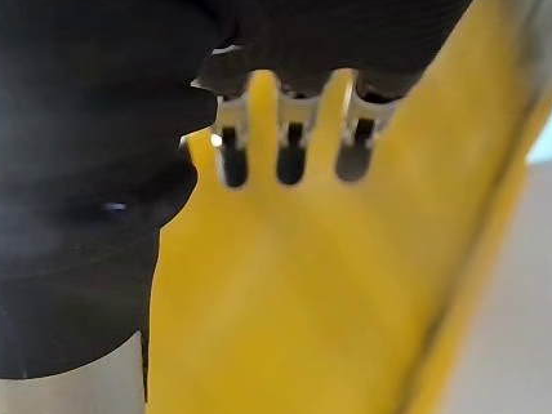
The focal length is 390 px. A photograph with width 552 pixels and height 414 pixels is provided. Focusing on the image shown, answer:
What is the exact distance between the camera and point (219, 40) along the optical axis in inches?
2.65

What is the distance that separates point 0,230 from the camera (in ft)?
0.19

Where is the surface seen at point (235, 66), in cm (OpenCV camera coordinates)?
(-1.0, -3.5, 9.8)

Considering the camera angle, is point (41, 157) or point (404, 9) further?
point (404, 9)

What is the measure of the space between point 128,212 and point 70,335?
0.03 meters

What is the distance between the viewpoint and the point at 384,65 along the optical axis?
91 mm

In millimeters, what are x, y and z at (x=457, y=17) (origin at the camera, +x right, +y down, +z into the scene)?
(37, -38, 84)

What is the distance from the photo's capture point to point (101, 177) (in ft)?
0.20

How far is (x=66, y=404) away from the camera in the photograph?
7.5cm

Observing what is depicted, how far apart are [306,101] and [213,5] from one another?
3.78 inches

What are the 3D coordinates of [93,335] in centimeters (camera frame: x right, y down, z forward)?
(-3.5, 2.5, 7.3)

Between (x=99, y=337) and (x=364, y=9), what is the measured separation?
0.263 feet

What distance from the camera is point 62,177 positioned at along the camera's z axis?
0.06 m

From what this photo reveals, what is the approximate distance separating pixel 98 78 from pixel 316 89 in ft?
0.32

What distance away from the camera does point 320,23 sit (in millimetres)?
77

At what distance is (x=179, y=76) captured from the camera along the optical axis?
6.3 cm

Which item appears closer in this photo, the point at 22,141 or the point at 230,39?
the point at 22,141

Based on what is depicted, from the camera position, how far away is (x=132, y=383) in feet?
0.28

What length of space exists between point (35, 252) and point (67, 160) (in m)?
0.02

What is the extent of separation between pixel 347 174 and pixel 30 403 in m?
0.14

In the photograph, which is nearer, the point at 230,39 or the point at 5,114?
the point at 5,114
